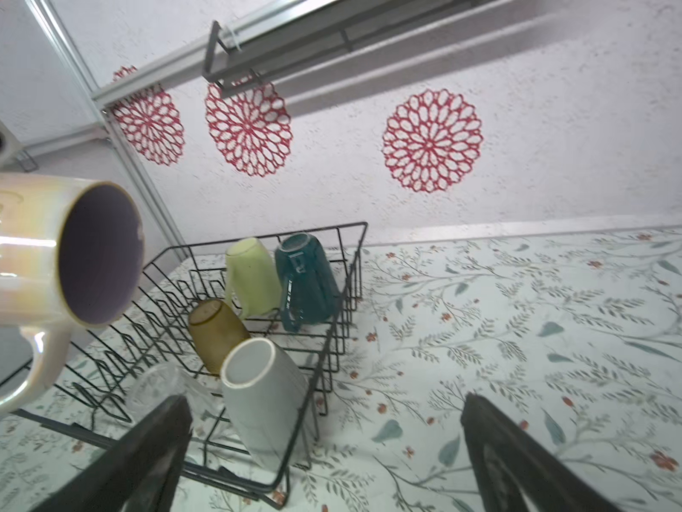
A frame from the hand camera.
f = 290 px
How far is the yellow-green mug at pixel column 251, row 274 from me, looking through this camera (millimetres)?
448 millimetres.
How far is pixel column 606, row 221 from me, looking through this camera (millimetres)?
499 millimetres.
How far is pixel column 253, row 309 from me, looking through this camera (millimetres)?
471 millimetres.
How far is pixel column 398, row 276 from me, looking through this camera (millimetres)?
511 millimetres.
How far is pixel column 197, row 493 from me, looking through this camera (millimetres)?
307 millimetres.
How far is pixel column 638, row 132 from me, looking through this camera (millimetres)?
430 millimetres.
